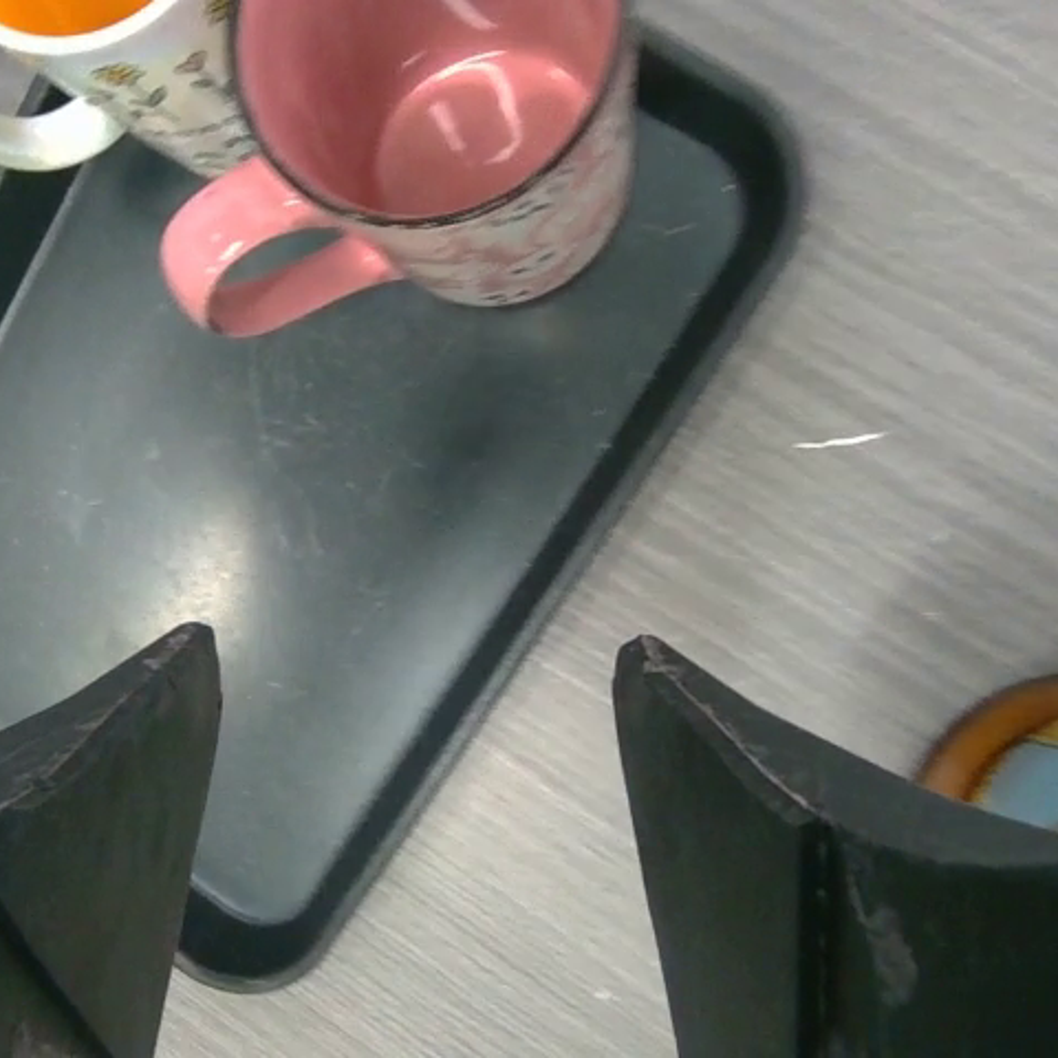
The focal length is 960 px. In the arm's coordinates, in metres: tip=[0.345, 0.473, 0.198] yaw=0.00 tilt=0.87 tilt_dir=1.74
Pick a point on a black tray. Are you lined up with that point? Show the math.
Black tray: pixel (331, 486)
Where the gripper would land, going straight down: (524, 585)
Error right in the picture ≈ -0.068 m
Error up in the picture ≈ 0.034 m
Picture right, in the arm's axes = (cos(yaw), sin(yaw)) = (cos(0.00), sin(0.00)) = (1.000, 0.000)
Picture up, in the arm's axes = (-sin(yaw), cos(yaw)) = (0.000, 1.000)
Move = error right * picture right + error up * picture up = -0.068 * (1.000, 0.000) + 0.034 * (0.000, 1.000) = (-0.068, 0.034) m
Target = tip + move = (0.345, 0.473) + (-0.068, 0.034) = (0.277, 0.507) m
Length of the move = sqrt((-0.068)^2 + 0.034^2) = 0.076 m
Lined up (within 0.02 m)? 0.076 >= 0.02, so no
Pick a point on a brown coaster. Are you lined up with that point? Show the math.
Brown coaster: pixel (1026, 706)
Where the gripper would land, going straight down: (524, 585)
Error right in the picture ≈ 0.152 m
Error up in the picture ≈ -0.035 m
Picture right, in the arm's axes = (cos(yaw), sin(yaw)) = (cos(0.00), sin(0.00)) = (1.000, 0.000)
Picture up, in the arm's axes = (-sin(yaw), cos(yaw)) = (0.000, 1.000)
Move = error right * picture right + error up * picture up = 0.152 * (1.000, 0.000) + (-0.035) * (0.000, 1.000) = (0.152, -0.035) m
Target = tip + move = (0.345, 0.473) + (0.152, -0.035) = (0.497, 0.438) m
Length of the move = sqrt(0.152^2 + (-0.035)^2) = 0.156 m
Lined up (within 0.02 m)? 0.156 >= 0.02, so no
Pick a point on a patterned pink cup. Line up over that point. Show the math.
Patterned pink cup: pixel (435, 109)
Where the gripper would land, going straight down: (524, 585)
Error right in the picture ≈ -0.028 m
Error up in the picture ≈ 0.155 m
Picture right, in the arm's axes = (cos(yaw), sin(yaw)) = (cos(0.00), sin(0.00)) = (1.000, 0.000)
Picture up, in the arm's axes = (-sin(yaw), cos(yaw)) = (0.000, 1.000)
Move = error right * picture right + error up * picture up = -0.028 * (1.000, 0.000) + 0.155 * (0.000, 1.000) = (-0.028, 0.155) m
Target = tip + move = (0.345, 0.473) + (-0.028, 0.155) = (0.317, 0.628) m
Length of the move = sqrt((-0.028)^2 + 0.155^2) = 0.158 m
Already lined up (within 0.02 m)? 0.158 >= 0.02, so no
